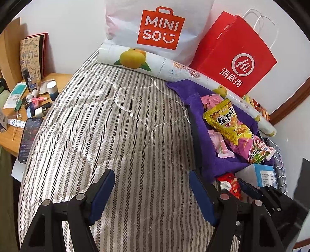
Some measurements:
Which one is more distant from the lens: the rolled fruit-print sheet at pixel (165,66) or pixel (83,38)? pixel (83,38)
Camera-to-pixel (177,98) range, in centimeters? 29.0
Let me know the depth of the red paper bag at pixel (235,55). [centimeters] 27.5
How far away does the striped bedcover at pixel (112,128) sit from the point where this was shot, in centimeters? 18.3
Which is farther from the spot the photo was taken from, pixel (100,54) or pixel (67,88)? pixel (100,54)
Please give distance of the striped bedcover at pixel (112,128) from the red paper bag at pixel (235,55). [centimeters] 37.3
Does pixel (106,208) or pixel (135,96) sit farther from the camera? pixel (135,96)
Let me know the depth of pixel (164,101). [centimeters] 26.5
